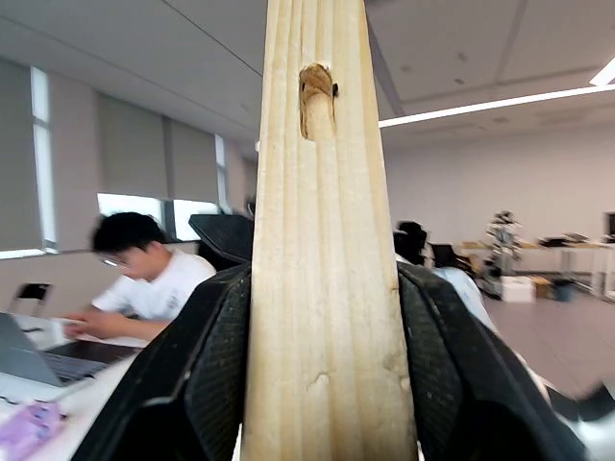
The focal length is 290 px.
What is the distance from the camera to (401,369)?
7.0 cm

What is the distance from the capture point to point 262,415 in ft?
0.225

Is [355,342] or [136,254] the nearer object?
[355,342]

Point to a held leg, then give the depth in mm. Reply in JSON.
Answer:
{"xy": [322, 173], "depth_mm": 89}

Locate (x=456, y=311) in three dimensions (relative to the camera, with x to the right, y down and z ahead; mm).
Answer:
(30, 13, 63)

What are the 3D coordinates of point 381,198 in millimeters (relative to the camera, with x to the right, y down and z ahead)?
(19, -15, 85)

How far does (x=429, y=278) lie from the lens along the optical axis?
0.246 feet

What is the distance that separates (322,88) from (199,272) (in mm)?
1174

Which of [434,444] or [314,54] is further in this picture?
[314,54]

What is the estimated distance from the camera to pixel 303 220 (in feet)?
0.278

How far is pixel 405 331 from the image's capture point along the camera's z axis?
7.4 centimetres

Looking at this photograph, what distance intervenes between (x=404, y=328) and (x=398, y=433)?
0.076ft

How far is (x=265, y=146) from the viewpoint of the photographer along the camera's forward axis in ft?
0.307

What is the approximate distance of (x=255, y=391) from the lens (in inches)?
2.79

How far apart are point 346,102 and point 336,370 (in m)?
0.082

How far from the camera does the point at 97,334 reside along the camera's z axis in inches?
38.38

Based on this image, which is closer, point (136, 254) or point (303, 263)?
point (303, 263)

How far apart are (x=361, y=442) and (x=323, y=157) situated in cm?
7.7
